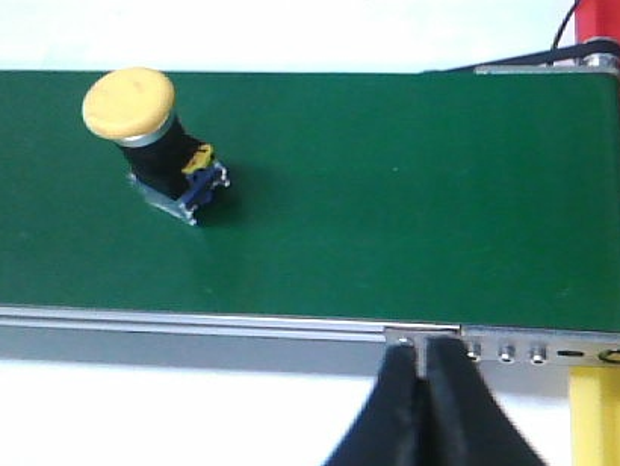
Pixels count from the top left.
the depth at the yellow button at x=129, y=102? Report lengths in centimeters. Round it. about 31 centimeters
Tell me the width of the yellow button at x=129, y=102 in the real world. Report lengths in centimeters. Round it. about 4 centimeters
